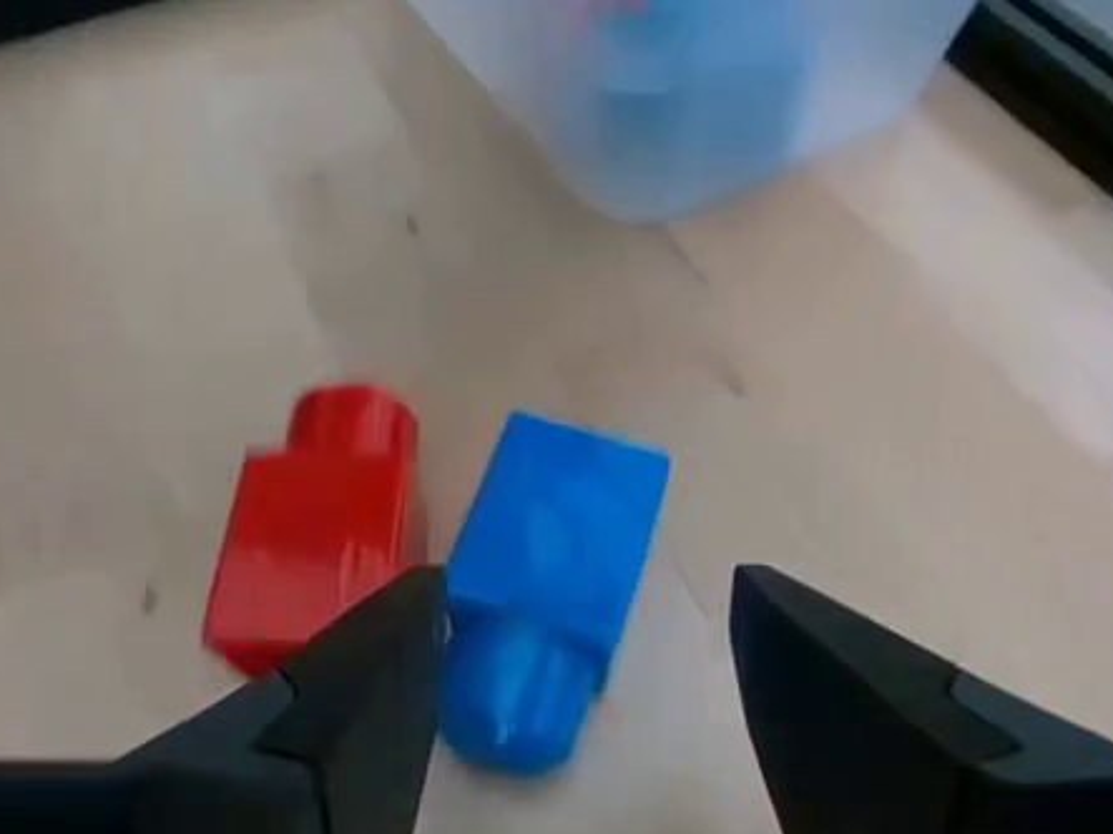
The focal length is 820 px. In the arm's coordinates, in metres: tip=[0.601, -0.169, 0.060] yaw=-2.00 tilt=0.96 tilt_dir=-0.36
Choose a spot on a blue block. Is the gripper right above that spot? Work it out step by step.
Blue block: pixel (559, 566)
Going straight down, the gripper lands at: (593, 669)
Gap right in the picture ≈ -0.005 m
Gap up in the picture ≈ 0.015 m
Picture right, in the arm's axes = (cos(yaw), sin(yaw)) = (cos(-2.00), sin(-2.00)) = (-0.416, -0.909)
Picture up, in the arm's axes = (-sin(yaw), cos(yaw)) = (0.909, -0.416)
Move = gap right × picture right + gap up × picture up = -0.005 × (-0.416, -0.909) + 0.015 × (0.909, -0.416) = (0.016, -0.002) m
Goal = tip + move = (0.601, -0.169) + (0.016, -0.002) = (0.617, -0.171) m
Distance to move = √(0.016² + (-0.002)²) = 0.016 m
Lined up (within 0.02 m)? 0.016 < 0.02, so yes
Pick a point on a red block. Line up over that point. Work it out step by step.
Red block: pixel (307, 526)
Going straight down, the gripper lands at: (593, 669)
Gap right in the picture ≈ -0.048 m
Gap up in the picture ≈ 0.024 m
Picture right, in the arm's axes = (cos(yaw), sin(yaw)) = (cos(-2.00), sin(-2.00)) = (-0.416, -0.909)
Picture up, in the arm's axes = (-sin(yaw), cos(yaw)) = (0.909, -0.416)
Move = gap right × picture right + gap up × picture up = -0.048 × (-0.416, -0.909) + 0.024 × (0.909, -0.416) = (0.042, 0.034) m
Goal = tip + move = (0.601, -0.169) + (0.042, 0.034) = (0.643, -0.135) m
Distance to move = √(0.042² + 0.034²) = 0.054 m
Lined up to begin with (within 0.02 m)? 0.054 ≥ 0.02, so no
